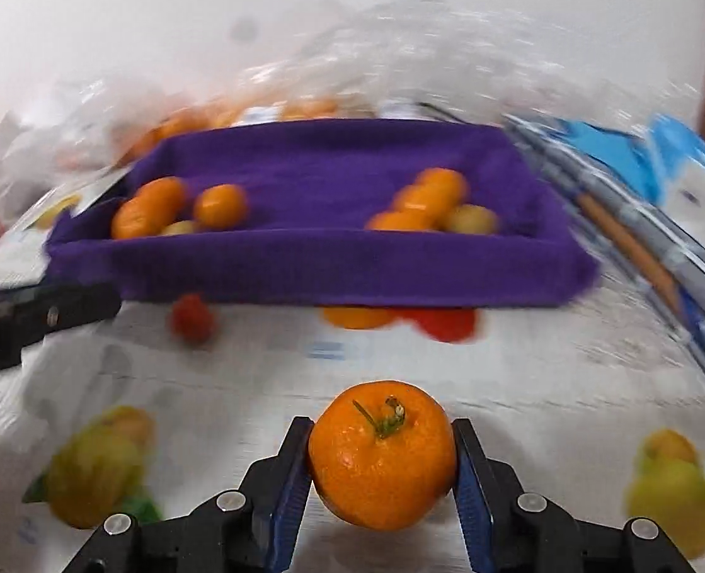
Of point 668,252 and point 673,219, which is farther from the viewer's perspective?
point 673,219

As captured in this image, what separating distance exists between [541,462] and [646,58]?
0.587 metres

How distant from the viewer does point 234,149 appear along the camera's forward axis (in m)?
0.355

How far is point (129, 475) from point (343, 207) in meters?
0.212

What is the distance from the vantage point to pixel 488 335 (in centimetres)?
17.8

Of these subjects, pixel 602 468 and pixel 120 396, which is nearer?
pixel 602 468

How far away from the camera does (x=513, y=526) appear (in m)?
0.063

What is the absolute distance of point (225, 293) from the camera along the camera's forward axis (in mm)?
202

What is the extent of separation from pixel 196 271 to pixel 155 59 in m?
0.491

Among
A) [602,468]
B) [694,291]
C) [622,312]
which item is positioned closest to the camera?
[602,468]

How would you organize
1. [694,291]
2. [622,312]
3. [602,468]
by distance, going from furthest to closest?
[622,312]
[694,291]
[602,468]

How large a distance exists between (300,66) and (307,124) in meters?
0.164

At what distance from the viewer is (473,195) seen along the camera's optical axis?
0.907ft

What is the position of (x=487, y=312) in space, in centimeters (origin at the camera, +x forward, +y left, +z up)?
(19.1, -6.9, -1.3)

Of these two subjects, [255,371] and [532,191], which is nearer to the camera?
[255,371]

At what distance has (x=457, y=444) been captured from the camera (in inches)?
3.79

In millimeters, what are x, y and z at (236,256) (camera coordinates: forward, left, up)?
(192, 59, 16)

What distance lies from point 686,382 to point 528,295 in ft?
0.340

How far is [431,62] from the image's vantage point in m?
0.408

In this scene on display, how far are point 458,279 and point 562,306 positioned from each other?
6.4 centimetres

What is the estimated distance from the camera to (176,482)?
12.4 cm

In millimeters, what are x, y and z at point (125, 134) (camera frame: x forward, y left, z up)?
(382, 273, 188)

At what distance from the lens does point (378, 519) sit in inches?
3.30
